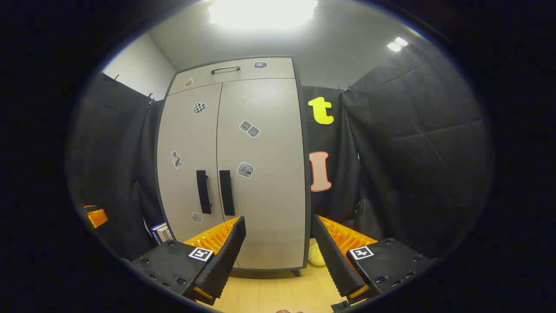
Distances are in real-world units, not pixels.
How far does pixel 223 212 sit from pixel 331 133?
1006mm

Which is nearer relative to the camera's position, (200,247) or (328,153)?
(200,247)

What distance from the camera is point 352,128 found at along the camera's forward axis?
2.704 feet

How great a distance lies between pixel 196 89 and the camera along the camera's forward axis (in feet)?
1.202

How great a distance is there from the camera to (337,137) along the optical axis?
40.86 inches

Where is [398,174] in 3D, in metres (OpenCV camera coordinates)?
(0.560, 0.078, 0.475)

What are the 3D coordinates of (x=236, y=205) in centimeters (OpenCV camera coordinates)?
(-11.7, 14.4, 35.7)

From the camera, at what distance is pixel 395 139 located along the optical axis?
47.6cm

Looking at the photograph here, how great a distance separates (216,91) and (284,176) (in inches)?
14.75

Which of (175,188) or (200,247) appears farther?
(175,188)

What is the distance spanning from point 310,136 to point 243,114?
2.494 feet

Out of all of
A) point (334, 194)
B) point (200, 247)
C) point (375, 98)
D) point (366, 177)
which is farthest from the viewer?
point (334, 194)

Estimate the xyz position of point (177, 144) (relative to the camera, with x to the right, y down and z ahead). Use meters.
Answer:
(-0.326, -0.054, 0.357)

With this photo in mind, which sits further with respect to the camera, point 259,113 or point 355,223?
point 355,223

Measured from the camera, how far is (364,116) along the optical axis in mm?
686

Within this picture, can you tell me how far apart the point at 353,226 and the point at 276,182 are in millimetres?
863

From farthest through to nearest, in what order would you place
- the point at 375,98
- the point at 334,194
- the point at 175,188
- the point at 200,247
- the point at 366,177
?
the point at 334,194, the point at 366,177, the point at 375,98, the point at 175,188, the point at 200,247

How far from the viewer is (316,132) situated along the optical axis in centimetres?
105.5

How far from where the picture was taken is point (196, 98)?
365mm

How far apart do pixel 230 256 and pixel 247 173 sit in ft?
0.946

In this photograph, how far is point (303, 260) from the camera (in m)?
0.358

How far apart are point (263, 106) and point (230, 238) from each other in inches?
14.72

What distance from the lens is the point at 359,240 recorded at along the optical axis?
0.267 ft
